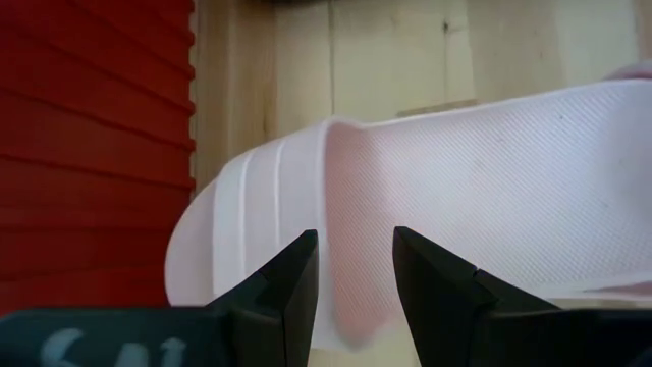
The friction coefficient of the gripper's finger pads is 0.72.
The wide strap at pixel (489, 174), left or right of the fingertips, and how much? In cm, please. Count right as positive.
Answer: 6.0
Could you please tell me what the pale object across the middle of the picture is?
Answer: It is a wide, whitish band of textured fabric, folded over at its left end.
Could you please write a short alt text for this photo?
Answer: A black gripper reaches towards a folded length of pale, textured fabric on a wooden surface.
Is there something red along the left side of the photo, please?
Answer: Yes, there is a red, ridged surface on the left side.
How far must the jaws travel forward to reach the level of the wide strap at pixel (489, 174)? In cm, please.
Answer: 4.0
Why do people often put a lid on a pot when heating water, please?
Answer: A lid keeps heat in, so the water boils sooner and less energy is used.
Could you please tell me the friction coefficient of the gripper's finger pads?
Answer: The friction coefficient of the finger pads is 0.72.
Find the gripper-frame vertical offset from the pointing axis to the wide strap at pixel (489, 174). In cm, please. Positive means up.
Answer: 1.1
